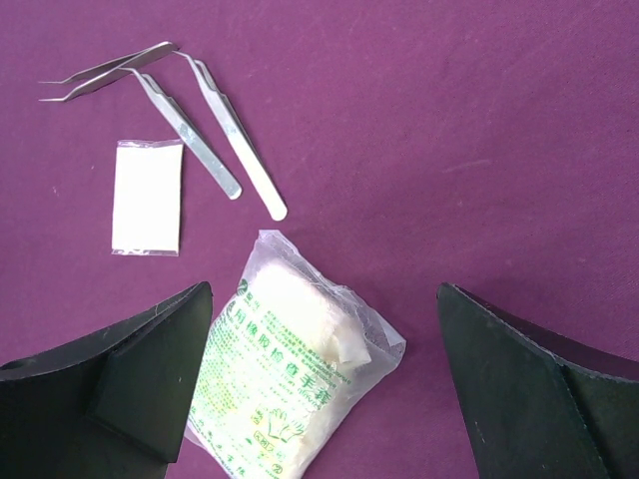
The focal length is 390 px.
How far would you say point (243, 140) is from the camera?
0.214 m

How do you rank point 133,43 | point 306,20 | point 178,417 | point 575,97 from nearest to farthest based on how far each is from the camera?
point 178,417, point 575,97, point 306,20, point 133,43

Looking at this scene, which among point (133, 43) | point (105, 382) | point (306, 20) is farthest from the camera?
point (133, 43)

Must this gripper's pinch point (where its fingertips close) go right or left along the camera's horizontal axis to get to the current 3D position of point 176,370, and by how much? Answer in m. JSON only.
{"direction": "left", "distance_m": 0.043}

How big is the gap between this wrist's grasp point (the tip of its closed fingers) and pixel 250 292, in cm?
5.2

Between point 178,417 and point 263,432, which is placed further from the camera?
point 263,432

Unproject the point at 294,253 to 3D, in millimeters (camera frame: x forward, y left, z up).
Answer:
(189, 16, -4)

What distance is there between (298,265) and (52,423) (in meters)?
0.130

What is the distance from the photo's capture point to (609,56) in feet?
0.489

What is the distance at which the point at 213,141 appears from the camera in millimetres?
228

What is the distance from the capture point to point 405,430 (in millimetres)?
181

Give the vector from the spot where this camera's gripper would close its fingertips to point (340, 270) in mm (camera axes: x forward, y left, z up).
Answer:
(45, -8, 5)

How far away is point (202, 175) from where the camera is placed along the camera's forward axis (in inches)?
9.10

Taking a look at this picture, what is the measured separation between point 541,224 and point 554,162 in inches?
1.00

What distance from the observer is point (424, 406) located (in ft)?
0.582

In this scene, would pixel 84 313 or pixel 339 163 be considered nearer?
pixel 339 163

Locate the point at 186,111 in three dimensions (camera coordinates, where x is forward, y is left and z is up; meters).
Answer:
(0.236, 0.086, 0.081)

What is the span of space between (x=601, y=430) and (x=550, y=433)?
0.015m

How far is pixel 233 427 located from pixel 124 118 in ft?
0.678

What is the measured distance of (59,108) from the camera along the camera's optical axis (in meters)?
0.286

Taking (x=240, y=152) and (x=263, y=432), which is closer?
(x=263, y=432)

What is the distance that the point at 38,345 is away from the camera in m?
0.295

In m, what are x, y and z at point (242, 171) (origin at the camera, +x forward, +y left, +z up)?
(0.220, 0.048, 0.042)

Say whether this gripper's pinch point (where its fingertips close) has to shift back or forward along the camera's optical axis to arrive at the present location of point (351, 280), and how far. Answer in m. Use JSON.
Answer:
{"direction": "forward", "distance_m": 0.043}

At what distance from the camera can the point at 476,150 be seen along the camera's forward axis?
169 millimetres

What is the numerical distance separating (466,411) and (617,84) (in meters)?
0.135

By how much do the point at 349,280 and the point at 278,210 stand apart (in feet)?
0.178
